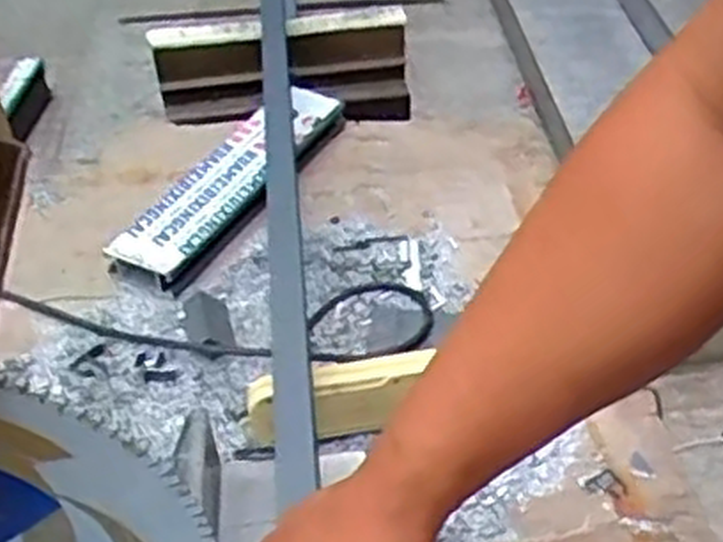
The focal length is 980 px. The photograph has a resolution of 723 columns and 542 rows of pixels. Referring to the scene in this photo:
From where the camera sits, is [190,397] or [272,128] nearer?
[190,397]

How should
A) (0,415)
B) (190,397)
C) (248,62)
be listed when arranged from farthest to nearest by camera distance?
1. (248,62)
2. (190,397)
3. (0,415)

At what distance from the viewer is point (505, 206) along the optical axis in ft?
3.52

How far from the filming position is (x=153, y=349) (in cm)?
88.9

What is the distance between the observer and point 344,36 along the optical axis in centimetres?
125.4

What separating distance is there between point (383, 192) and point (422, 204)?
0.05m

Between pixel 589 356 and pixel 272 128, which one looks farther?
pixel 272 128

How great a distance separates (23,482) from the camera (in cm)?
34.1

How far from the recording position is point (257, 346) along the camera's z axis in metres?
0.90

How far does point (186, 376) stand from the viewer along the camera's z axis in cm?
87.6

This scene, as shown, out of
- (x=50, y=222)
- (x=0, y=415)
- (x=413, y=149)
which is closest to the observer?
(x=0, y=415)

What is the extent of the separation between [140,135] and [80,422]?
0.86 metres

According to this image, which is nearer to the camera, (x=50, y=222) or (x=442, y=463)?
(x=442, y=463)

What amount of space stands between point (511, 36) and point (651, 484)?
7.425 ft

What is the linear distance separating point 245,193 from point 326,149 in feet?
0.47

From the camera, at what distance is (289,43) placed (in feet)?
4.07

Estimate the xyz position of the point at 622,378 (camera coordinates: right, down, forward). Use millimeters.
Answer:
(120, 49, 443)

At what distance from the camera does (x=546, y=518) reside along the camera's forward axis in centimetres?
74.5

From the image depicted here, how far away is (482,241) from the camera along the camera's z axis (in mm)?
1007

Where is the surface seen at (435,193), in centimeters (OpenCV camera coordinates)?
(8.1, -8.5, 108.6)

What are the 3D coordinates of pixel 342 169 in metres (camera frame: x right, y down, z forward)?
(-0.020, -0.116, 1.131)

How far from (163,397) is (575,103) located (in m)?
1.72

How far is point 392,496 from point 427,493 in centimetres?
1.8
